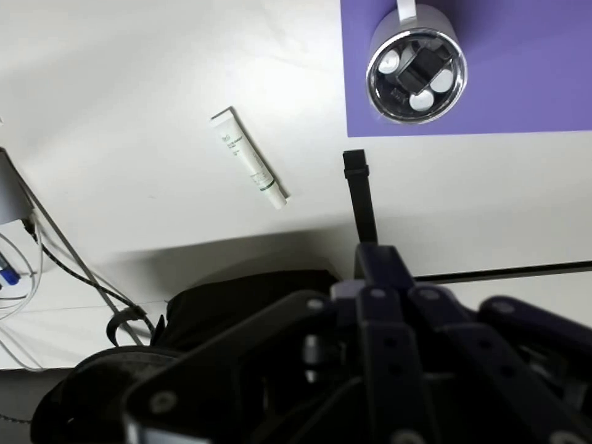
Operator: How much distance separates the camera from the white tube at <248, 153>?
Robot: 56.9 cm
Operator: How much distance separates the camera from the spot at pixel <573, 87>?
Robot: 46.9 cm
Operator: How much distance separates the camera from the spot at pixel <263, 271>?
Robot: 71.0 cm
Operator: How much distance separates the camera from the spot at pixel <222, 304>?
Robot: 65.0 cm
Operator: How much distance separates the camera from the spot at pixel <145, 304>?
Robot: 81.3 cm
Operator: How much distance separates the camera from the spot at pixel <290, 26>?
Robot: 48.2 cm
